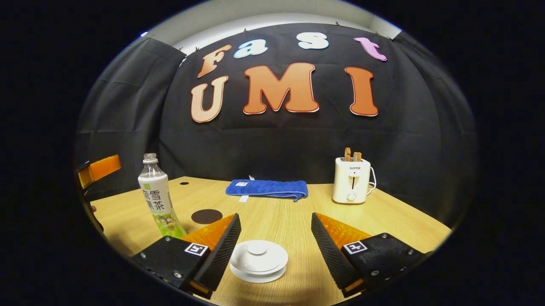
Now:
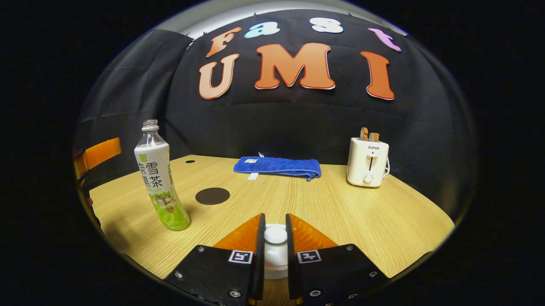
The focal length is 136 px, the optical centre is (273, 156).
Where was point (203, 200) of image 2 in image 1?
[199, 220]
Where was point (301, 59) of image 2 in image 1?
[286, 82]
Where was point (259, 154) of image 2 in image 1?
[250, 177]
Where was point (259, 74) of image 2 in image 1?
[247, 99]
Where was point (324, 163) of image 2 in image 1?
[311, 183]
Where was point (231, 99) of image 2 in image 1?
[221, 124]
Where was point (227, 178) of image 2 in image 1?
[220, 200]
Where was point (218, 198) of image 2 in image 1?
[212, 218]
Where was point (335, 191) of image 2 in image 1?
[320, 210]
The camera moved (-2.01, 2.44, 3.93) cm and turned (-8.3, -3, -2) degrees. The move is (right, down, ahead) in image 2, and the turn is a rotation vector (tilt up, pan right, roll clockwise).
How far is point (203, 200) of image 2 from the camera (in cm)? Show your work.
Match in image 1: (199, 220)
Lens distortion: too large to triangulate
Depth by eye ≈ 29.2 cm
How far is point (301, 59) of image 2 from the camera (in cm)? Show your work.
Match in image 1: (286, 82)
Lens distortion: too large to triangulate
Depth by eye ≈ 48.7 cm
